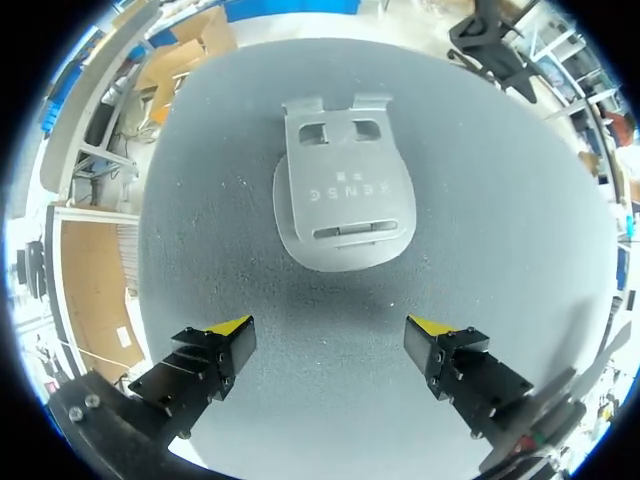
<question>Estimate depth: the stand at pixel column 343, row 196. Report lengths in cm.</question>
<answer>About 10.2cm from the camera.</answer>
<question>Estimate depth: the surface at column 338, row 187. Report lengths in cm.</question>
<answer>About 10.2cm from the camera.</answer>
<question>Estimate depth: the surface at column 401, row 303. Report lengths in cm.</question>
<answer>About 12.6cm from the camera.</answer>
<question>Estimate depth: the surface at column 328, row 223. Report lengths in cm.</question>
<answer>About 10.2cm from the camera.</answer>
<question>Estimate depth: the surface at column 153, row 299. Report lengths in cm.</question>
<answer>About 12.1cm from the camera.</answer>
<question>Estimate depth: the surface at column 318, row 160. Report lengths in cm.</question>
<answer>About 10.1cm from the camera.</answer>
